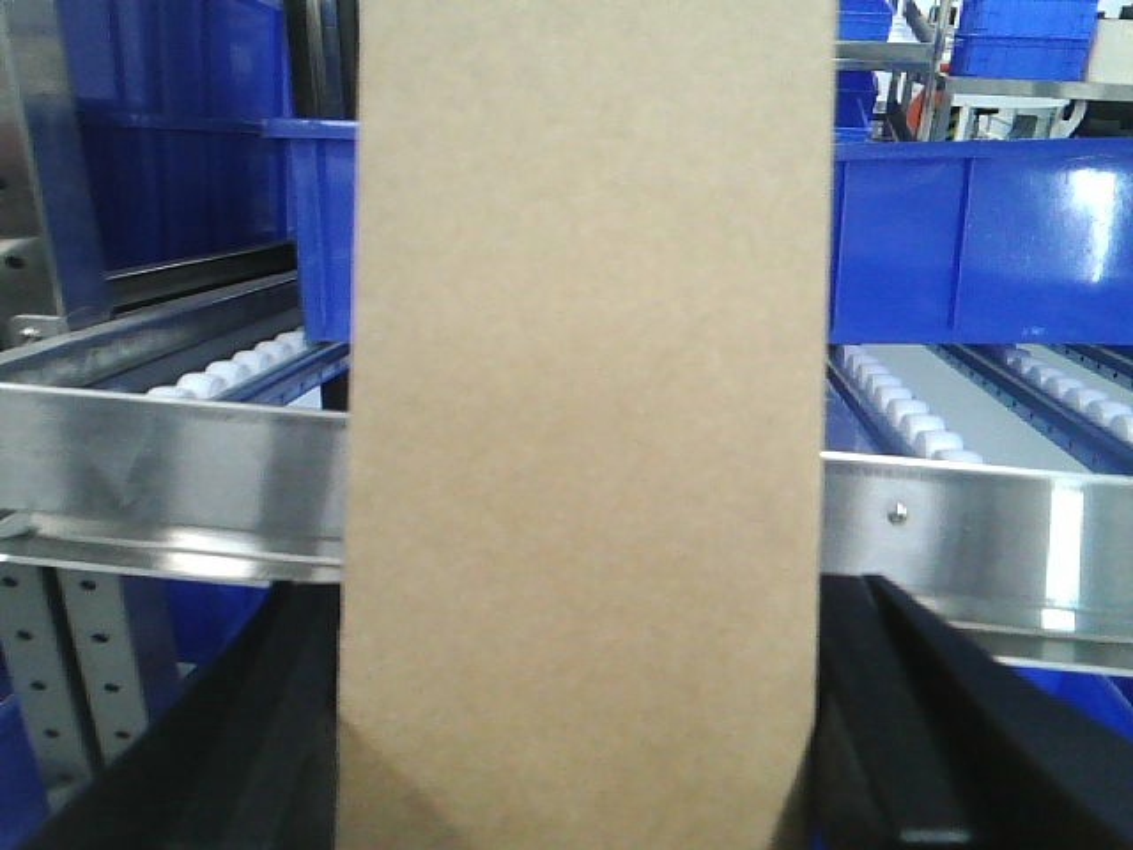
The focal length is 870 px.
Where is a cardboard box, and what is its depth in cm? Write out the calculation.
Position in the image: (593, 356)
Edge pixels: (349, 417), (821, 432)
Span in pixels = √((821 − 349)² + (432 − 417)²) = 472 px
Physical span ≈ 4.7 cm
Depth = focal length × physical span / span in pixels = 870 × 4.7 / 472 = 8.7 cm
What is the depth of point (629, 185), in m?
0.09
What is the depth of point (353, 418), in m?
0.09
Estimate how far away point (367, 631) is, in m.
0.09
